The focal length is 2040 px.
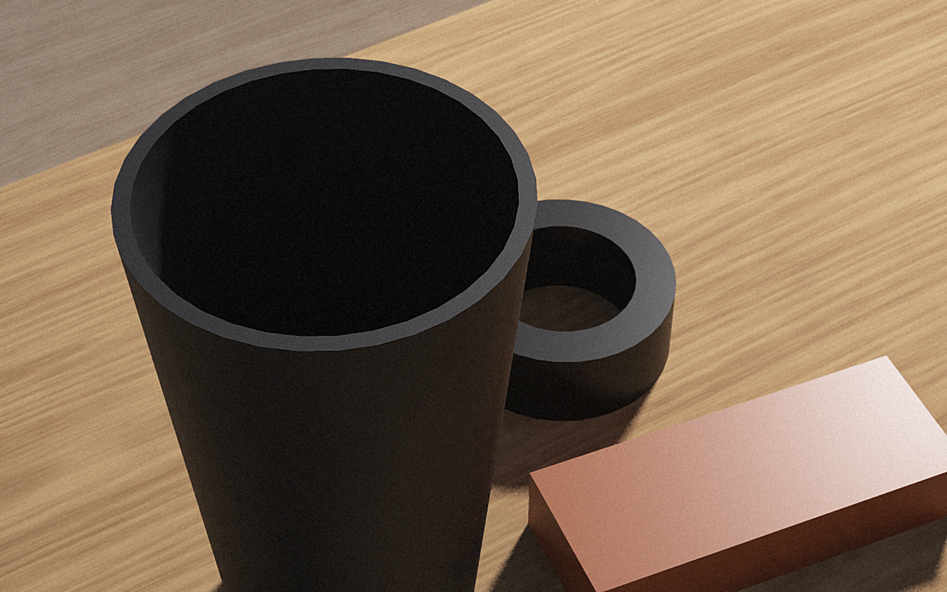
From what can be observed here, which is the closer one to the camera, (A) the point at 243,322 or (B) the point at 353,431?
(B) the point at 353,431

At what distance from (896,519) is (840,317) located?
2.42 inches

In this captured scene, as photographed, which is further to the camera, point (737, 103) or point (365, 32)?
point (365, 32)

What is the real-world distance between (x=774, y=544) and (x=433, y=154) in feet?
0.359

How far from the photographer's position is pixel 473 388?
0.329 meters

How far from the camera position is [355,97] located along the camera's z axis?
1.156 ft

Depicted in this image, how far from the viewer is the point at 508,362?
0.342 metres

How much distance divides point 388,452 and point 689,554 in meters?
0.090

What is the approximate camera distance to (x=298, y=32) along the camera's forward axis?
182.5 centimetres

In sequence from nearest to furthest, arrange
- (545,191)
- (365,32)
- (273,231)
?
1. (273,231)
2. (545,191)
3. (365,32)

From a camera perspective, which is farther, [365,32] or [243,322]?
[365,32]

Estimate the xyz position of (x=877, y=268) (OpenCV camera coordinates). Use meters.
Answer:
(0.093, -0.006, 0.470)

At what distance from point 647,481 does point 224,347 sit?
0.126 metres

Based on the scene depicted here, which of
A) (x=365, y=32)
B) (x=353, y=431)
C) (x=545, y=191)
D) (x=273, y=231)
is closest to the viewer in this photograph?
(x=353, y=431)

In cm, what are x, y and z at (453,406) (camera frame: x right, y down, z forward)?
(-0.3, 1.8, 32.8)

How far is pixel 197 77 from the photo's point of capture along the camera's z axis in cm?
178.3

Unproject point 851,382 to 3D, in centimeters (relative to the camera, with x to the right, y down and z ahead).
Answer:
(7.9, 1.8, 42.4)

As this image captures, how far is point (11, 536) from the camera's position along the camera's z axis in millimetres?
417

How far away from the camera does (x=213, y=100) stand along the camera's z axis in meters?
0.344

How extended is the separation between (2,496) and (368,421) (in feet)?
0.440

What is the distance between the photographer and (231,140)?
351 mm

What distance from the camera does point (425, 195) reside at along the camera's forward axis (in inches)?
14.21
